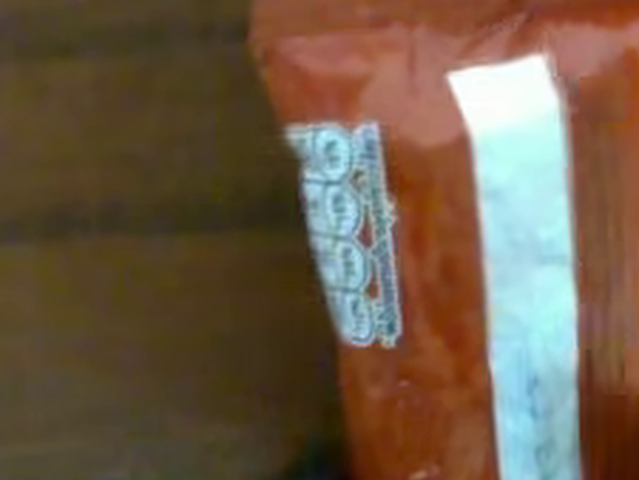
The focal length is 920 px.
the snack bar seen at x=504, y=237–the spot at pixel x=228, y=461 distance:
1.6in
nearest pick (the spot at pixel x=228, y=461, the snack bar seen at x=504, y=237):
the snack bar seen at x=504, y=237
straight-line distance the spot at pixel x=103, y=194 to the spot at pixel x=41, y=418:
0.9in
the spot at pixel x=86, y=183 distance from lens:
3.6in
